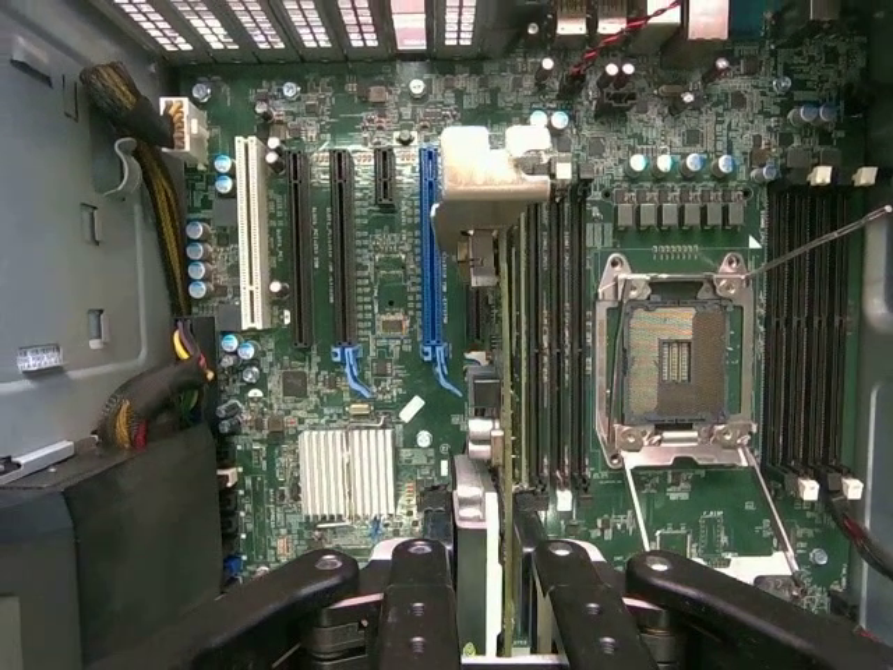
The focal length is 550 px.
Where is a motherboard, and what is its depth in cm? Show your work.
Pixel: (373, 342)
Edge pixels: (219, 341), (854, 317)
Apparent size = sqrt((854 - 219)^2 + (341 - 317)^2) = 635 px
Physical size ≈ 30.2 cm
Distance from the camera = focal length * physical size / apparent size = 550 * 30.2 / 635 = 26.2 cm
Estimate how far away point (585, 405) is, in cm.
26.2
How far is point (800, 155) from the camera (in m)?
0.253
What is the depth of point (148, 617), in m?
0.187
